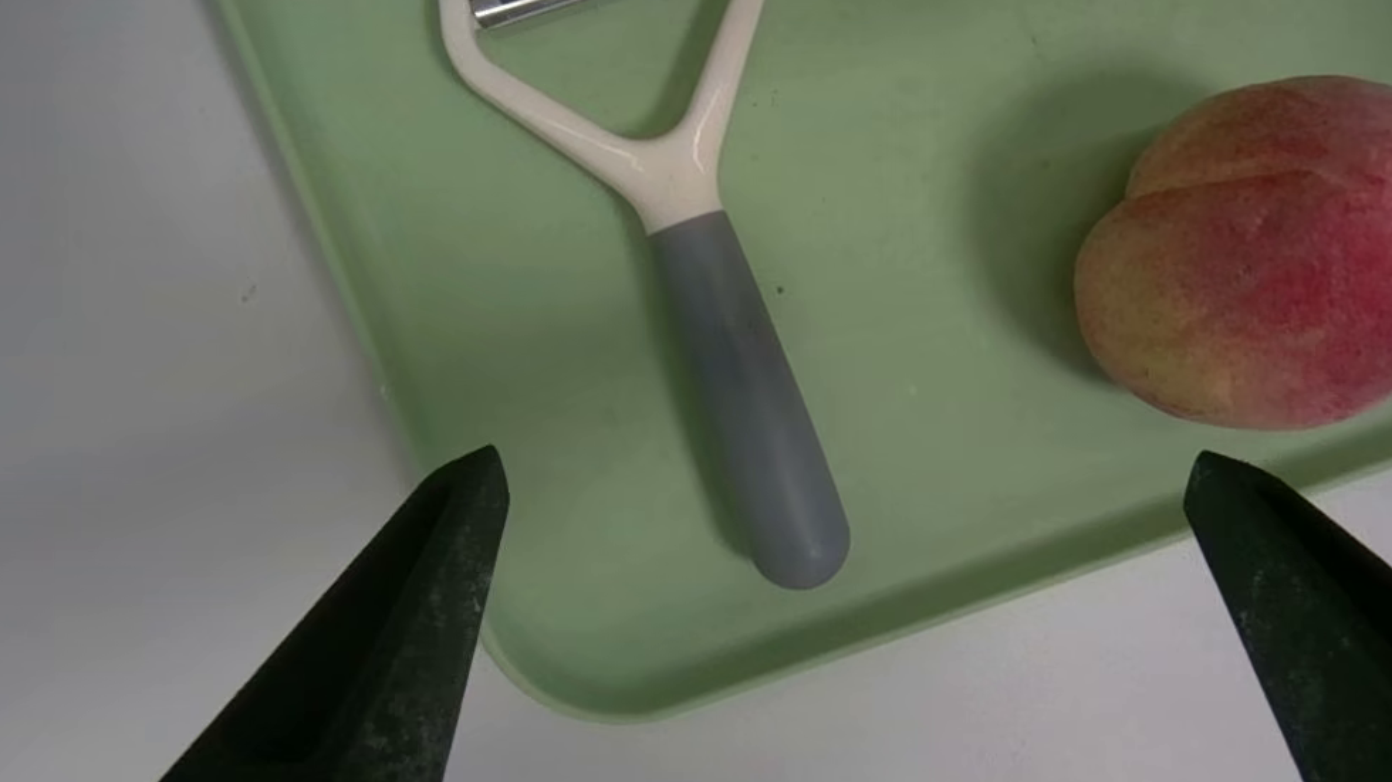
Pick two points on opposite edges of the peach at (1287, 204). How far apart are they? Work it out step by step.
True size ≈ 6.6 cm
Edge pixels: (1287, 78), (1287, 429)
Apparent size = 429 - 78 = 351 px
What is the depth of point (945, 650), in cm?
24.3
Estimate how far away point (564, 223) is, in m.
0.20
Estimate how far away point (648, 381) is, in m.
0.21
